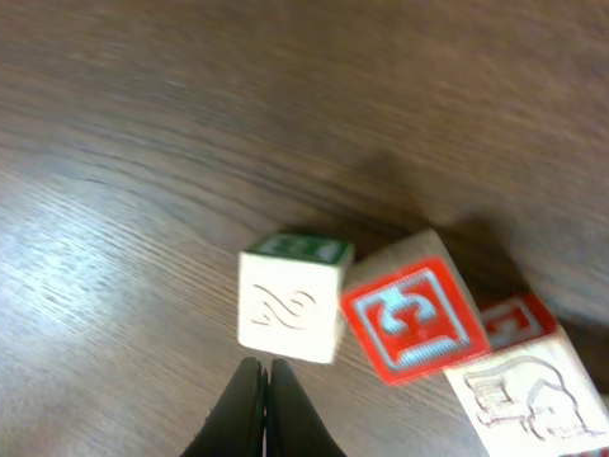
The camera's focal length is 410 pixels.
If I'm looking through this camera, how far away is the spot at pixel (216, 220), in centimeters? Roughly 15.4 centimeters.
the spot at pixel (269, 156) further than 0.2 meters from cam No.
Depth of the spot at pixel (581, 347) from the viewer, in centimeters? I'd estimate 13.2 centimeters.
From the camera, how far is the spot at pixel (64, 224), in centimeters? 17.3 centimeters.
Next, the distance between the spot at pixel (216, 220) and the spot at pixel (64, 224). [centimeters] About 7.6 centimeters, straight-line.
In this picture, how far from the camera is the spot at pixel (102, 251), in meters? Somewhere near 0.171 meters.
